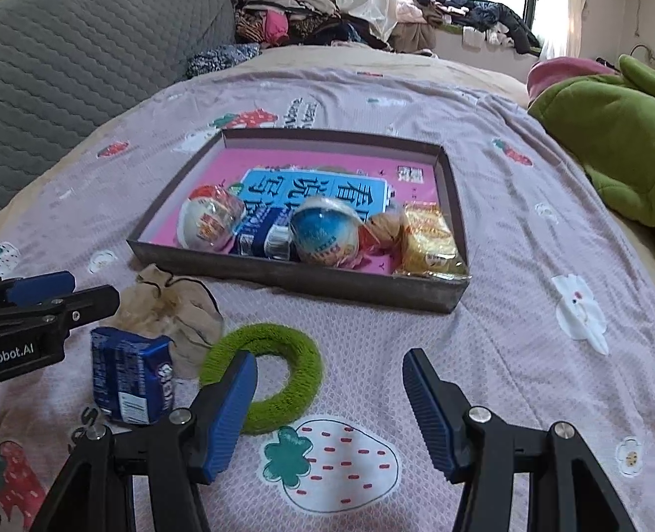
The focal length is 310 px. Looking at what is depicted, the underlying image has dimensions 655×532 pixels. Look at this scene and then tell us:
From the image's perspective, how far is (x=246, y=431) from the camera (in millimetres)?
153

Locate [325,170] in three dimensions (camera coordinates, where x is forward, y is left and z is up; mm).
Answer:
(350, 3, 113)

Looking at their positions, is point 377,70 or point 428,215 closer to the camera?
point 428,215

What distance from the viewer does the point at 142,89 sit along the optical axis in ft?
2.505

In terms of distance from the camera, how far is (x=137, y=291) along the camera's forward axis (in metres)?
0.179

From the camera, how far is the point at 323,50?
3.744 ft

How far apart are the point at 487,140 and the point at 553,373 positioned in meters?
0.394

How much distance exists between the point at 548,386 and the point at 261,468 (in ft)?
0.664

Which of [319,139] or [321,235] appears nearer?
[321,235]

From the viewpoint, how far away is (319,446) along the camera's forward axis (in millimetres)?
151

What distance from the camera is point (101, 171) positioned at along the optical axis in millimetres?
390

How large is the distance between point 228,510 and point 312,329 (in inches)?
5.35

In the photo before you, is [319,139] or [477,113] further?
[477,113]

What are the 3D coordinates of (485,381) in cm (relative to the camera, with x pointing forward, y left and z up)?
(17.8, -10.8, -7.8)

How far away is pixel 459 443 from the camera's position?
0.062 metres

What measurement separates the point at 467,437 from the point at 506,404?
13.9cm

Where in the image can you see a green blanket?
(643, 153)

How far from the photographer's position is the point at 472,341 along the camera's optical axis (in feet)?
0.663
